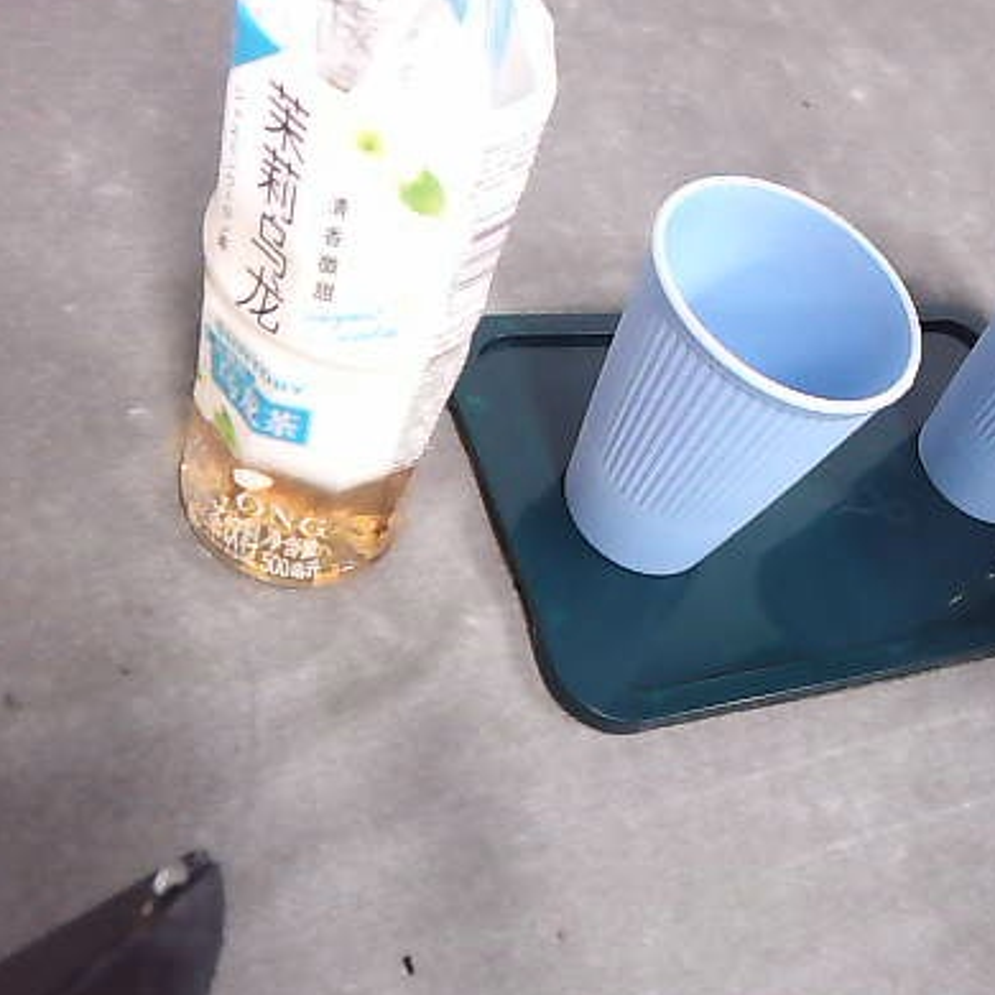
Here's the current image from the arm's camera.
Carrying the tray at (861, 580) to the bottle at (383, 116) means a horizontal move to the left in the frame.
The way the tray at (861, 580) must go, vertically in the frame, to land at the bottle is up.
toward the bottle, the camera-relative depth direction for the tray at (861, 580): closer
